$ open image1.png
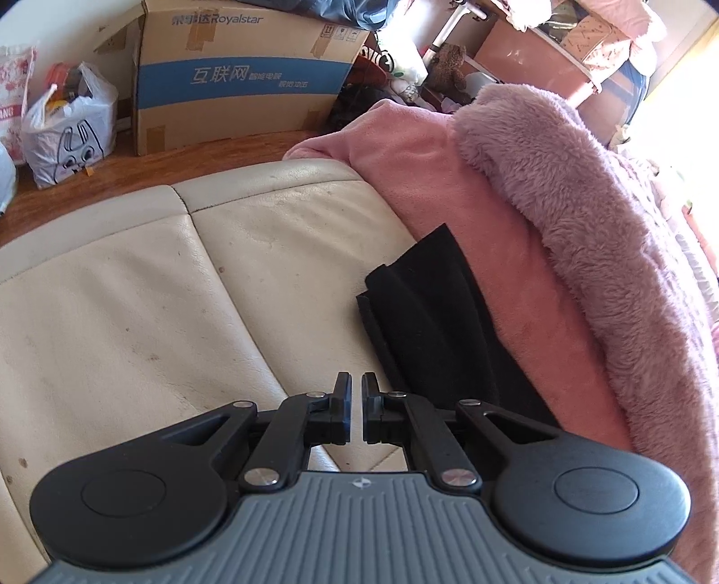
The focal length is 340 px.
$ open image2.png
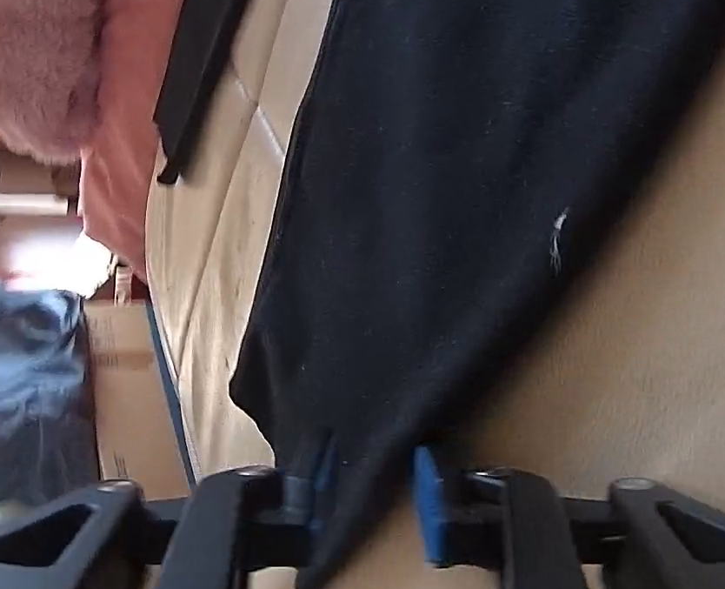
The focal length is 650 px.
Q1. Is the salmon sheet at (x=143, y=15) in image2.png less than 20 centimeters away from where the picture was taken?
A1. Nope.

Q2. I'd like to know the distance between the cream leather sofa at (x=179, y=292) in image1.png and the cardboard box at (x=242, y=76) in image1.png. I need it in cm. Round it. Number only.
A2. 82

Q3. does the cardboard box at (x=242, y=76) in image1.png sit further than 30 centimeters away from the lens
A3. Yep.

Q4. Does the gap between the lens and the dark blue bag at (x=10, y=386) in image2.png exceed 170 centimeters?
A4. Nope.

